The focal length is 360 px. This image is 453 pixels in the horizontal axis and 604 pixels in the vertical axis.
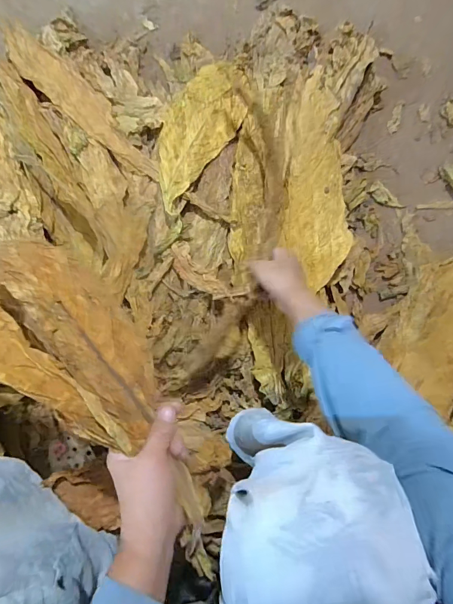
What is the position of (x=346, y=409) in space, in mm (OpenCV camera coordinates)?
(121, 108, 357)

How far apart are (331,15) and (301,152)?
0.339 meters

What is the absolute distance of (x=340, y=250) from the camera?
609 millimetres

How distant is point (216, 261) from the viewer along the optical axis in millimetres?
577

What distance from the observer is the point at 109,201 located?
0.568 m

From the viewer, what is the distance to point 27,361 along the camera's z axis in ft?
1.022

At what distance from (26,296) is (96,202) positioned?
10.31 inches

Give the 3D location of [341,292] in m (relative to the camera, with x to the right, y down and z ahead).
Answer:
(0.210, -0.017, 0.649)

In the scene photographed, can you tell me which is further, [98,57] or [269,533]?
[98,57]

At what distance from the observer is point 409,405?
1.040ft

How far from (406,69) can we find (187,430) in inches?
32.11

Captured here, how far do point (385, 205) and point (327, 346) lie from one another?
458 mm

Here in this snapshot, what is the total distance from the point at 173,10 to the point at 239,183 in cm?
38.3

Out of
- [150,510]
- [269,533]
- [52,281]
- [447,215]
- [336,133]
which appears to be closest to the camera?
[269,533]

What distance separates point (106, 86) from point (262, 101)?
10.65 inches

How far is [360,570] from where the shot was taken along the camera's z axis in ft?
0.570

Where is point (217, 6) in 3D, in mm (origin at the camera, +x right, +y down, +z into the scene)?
(-18, -566, 693)

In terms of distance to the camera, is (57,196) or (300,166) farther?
(300,166)

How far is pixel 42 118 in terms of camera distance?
0.557 metres

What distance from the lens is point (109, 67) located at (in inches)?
24.25

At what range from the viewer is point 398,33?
2.443 ft

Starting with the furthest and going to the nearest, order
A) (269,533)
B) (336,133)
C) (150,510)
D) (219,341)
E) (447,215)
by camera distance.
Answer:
(447,215), (336,133), (219,341), (150,510), (269,533)

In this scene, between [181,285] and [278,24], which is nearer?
[181,285]
